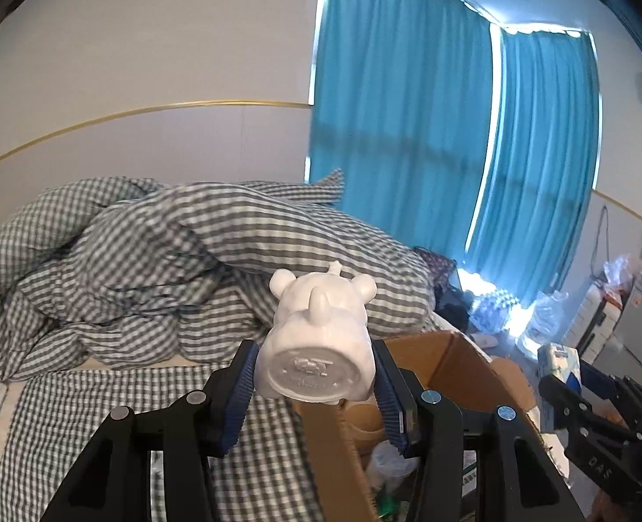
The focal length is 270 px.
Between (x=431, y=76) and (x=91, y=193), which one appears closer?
(x=91, y=193)

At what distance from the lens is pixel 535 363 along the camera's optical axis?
126.8 centimetres

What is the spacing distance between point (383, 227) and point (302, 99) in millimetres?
991

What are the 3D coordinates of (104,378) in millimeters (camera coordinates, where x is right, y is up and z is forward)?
(-454, -239, 389)

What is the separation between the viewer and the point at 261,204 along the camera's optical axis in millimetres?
390

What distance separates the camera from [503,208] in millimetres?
1826

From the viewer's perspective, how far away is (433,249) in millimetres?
2101

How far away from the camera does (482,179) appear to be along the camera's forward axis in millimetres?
1913

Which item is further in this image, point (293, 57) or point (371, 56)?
point (371, 56)

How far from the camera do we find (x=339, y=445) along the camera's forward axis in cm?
24.6

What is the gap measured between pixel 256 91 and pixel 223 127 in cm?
23.3

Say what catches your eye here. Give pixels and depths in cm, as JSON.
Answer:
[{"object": "checked sheet", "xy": [103, 398], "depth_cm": 34.7}, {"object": "cardboard box", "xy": [467, 362], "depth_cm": 37.7}, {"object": "white animal figurine", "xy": [318, 341], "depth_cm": 8.2}]

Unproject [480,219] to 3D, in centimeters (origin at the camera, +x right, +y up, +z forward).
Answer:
(138.3, 37.4, 203.3)

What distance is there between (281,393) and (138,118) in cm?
134.9

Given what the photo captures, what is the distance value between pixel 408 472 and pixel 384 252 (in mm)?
362

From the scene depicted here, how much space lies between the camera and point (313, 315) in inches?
3.45

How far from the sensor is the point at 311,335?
0.084 metres

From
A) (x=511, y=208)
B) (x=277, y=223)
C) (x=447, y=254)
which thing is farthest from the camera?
(x=447, y=254)
